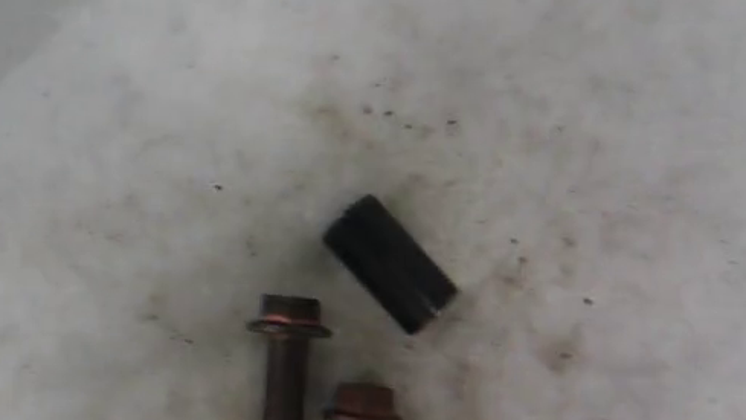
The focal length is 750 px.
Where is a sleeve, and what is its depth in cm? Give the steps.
Location: (391, 264)
Endpoints: (342, 211), (436, 315)
Span in the image = √((436 - 342)² + (315 - 211)²) = 140 px
Real span ≈ 3.5 cm
Depth = focal length × real span / span in the image = 750 × 3.5 / 140 = 18.8 cm
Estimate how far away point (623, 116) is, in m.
0.22
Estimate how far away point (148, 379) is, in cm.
18.6
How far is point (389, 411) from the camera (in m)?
0.18
